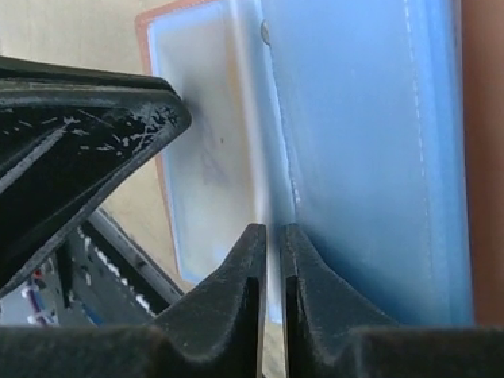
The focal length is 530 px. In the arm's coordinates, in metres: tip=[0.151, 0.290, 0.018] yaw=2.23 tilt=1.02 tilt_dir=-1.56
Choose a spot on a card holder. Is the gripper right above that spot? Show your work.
Card holder: at (327, 127)
Spot straight below the gripper: (291, 228)
Gap right in the picture ≈ 0.024 m
Gap up in the picture ≈ 0.036 m
Picture right, in the arm's axes = (cos(yaw), sin(yaw)) = (cos(2.23), sin(2.23)) = (-0.612, 0.790)
Picture up, in the arm's axes = (-sin(yaw), cos(yaw)) = (-0.790, -0.612)
Move = gap right · picture right + gap up · picture up = 0.024 · (-0.612, 0.790) + 0.036 · (-0.790, -0.612) = (-0.043, -0.003) m
Target = tip + move = (0.151, 0.290) + (-0.043, -0.003) = (0.108, 0.287) m
Distance to move = √((-0.043)² + (-0.003)²) = 0.043 m
Lined up (within 0.02 m)? 0.043 ≥ 0.02, so no
